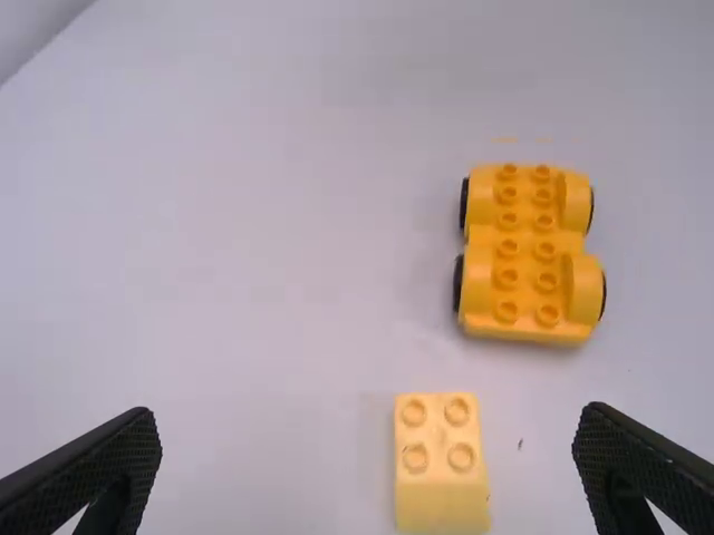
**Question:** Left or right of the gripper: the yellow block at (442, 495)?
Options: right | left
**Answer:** right

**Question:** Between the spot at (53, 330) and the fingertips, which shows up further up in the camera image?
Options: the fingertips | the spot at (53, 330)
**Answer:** the spot at (53, 330)

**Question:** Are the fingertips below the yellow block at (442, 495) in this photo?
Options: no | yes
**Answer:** no

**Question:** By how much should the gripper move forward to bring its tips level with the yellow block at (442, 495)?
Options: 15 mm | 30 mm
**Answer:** 30 mm

